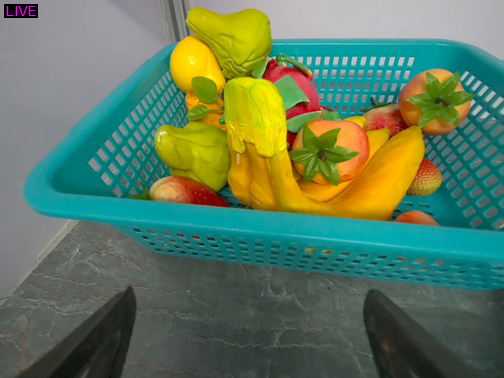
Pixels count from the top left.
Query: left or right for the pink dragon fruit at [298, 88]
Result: right
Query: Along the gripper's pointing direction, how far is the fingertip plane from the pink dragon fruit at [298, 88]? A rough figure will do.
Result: about 0.15 m
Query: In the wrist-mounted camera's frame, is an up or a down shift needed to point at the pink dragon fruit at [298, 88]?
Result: up
